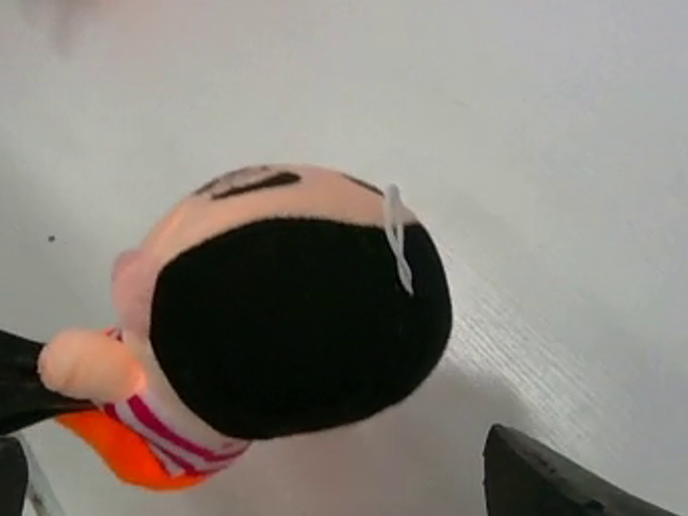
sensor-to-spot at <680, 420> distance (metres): 0.339
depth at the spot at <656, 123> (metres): 0.398
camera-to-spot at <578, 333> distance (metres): 0.369
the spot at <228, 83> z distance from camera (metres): 0.510
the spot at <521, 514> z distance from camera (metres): 0.126
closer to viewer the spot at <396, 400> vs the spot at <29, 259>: spot at <396, 400>
